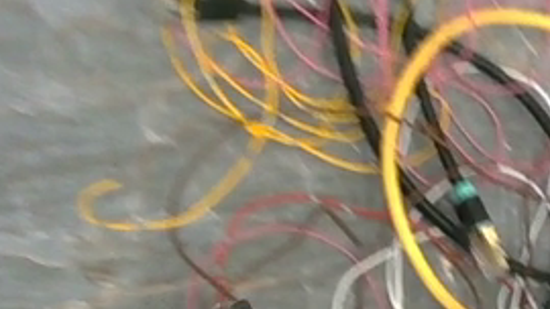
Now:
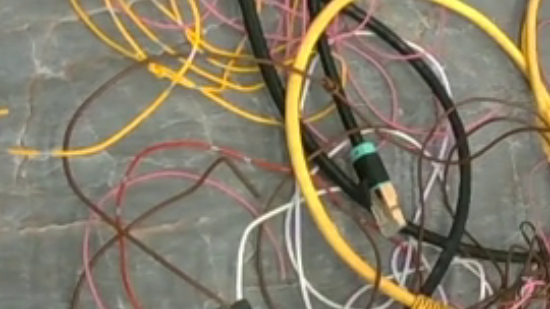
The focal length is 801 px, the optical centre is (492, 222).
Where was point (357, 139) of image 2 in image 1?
[456, 179]
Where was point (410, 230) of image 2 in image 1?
[516, 269]
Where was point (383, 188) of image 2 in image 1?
[483, 227]
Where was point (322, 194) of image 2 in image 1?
[423, 238]
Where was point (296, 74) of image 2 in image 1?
[391, 119]
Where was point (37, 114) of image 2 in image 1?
[147, 180]
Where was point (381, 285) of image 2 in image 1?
out of view
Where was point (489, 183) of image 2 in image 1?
out of view
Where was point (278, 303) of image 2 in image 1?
out of view
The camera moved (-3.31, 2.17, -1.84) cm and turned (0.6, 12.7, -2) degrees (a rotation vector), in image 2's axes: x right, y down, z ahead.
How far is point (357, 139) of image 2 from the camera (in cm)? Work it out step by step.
In image 1: (456, 179)
Lens distortion: small
With the camera's turn undone = (456, 179) rotated by (-0.6, -12.7, 2) degrees = (275, 182)
Shift in x = 275 - 357 = -82 px
Pixels from centre = 275 - 492 = -217 px
Depth = (focal length · move right - pixels from centre · move ahead) / shift = (801 · (-3.31) - (-217) · (-1.84)) / (-82) = (-2651.31 - 399.28) / (-82) = -3050.59 / (-82) = 37.2 cm
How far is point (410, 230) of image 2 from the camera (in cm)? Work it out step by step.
In image 1: (516, 269)
Lens distortion: small
With the camera's turn undone = (516, 269) rotated by (-0.6, -12.7, 2) degrees = (335, 276)
Shift in x = 335 - 410 = -75 px
Pixels from centre = 335 - 492 = -157 px
Depth = (focal length · move right - pixels from centre · move ahead) / shift = (801 · (-3.31) - (-157) · (-1.84)) / (-75) = (-2651.31 - 288.88) / (-75) = -2940.19 / (-75) = 39.2 cm
